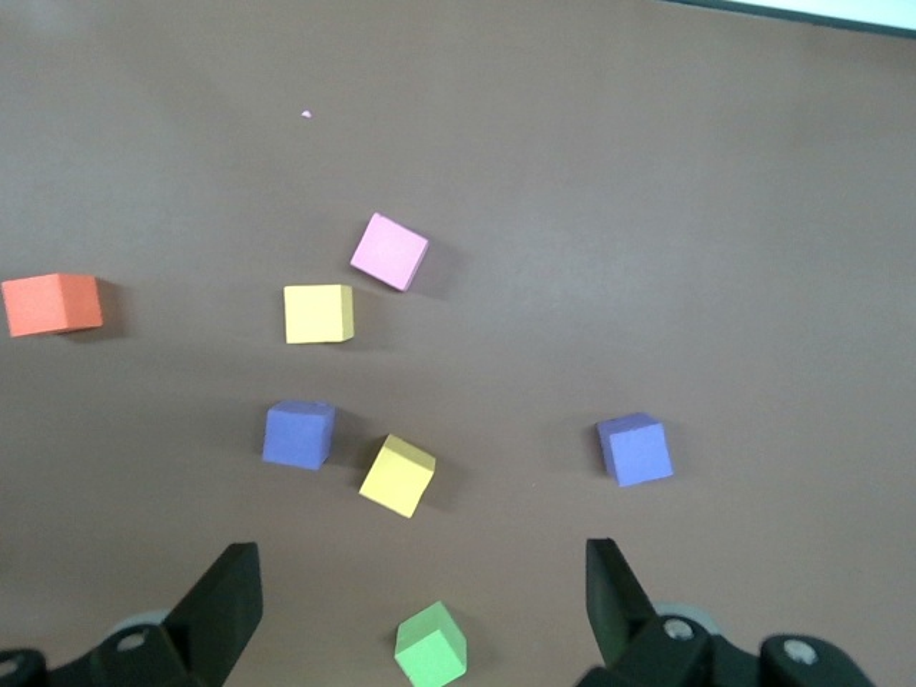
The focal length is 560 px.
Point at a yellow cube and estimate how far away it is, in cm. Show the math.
Location: (319, 311)
Edges: (318, 285), (318, 342)
Size in the image = 342 - 285 = 57 px
True size ≈ 6.0 cm
Distance = focal length * true size / size in the image = 560 * 6.0 / 57 = 58.9 cm
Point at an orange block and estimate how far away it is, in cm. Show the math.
Location: (49, 304)
Edges: (47, 274), (56, 332)
Size in the image = sqrt((56 - 47)^2 + (332 - 274)^2) = 59 px
True size ≈ 6.2 cm
Distance = focal length * true size / size in the image = 560 * 6.2 / 59 = 58.8 cm
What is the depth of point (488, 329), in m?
0.645
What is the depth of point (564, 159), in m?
0.628
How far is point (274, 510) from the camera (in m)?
0.665
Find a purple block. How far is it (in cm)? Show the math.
Location: (390, 254)
Edges: (362, 238), (417, 266)
Size in the image = sqrt((417 - 362)^2 + (266 - 238)^2) = 62 px
True size ≈ 6.5 cm
Distance = focal length * true size / size in the image = 560 * 6.5 / 62 = 58.7 cm
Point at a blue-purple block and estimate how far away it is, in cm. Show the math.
Location: (634, 444)
Edges: (604, 456), (664, 442)
Size in the image = sqrt((664 - 604)^2 + (456 - 442)^2) = 62 px
True size ≈ 6.5 cm
Distance = focal length * true size / size in the image = 560 * 6.5 / 62 = 58.7 cm
